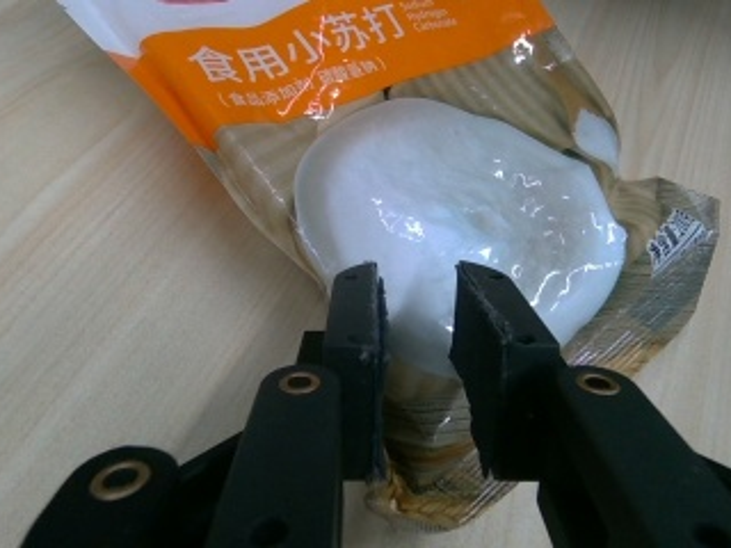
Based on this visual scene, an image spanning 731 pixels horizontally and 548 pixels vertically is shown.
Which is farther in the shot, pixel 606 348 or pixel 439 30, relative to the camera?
pixel 439 30

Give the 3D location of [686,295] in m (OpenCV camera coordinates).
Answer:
(0.095, 0.006, 0.144)

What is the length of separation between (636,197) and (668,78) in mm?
100

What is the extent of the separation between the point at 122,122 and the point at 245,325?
0.08 m

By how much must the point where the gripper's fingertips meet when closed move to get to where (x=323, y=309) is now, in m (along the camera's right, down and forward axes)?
(-0.023, 0.002, 0.025)

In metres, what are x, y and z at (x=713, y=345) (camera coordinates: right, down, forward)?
(0.111, 0.023, 0.154)

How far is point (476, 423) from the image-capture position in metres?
0.08

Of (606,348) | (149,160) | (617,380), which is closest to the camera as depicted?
(617,380)

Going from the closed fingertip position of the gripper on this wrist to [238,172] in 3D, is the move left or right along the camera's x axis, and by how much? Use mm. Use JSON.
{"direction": "left", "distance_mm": 40}

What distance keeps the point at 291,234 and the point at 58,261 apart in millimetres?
71

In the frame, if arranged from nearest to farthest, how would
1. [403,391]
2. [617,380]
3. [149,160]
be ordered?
[617,380]
[403,391]
[149,160]

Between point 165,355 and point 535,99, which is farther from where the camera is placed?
point 535,99

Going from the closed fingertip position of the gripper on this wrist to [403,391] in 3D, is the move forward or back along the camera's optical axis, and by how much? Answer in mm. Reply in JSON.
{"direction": "back", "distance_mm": 20}

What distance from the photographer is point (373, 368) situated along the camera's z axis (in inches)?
2.86

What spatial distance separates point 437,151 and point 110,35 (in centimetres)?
8.3

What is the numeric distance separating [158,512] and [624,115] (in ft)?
0.70

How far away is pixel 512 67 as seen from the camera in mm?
169

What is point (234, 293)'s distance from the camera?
0.14 metres

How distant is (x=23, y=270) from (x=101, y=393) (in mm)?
41

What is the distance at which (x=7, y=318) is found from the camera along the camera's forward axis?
12.4 centimetres

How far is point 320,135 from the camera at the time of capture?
0.13 m

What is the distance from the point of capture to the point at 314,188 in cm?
10.8

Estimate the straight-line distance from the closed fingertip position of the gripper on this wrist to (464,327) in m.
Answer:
0.03

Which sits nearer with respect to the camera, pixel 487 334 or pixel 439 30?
pixel 487 334

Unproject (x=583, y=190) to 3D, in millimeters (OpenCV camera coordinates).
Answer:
(55, -21, 125)

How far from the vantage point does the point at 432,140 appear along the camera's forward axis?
0.432ft

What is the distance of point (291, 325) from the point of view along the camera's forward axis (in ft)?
0.44
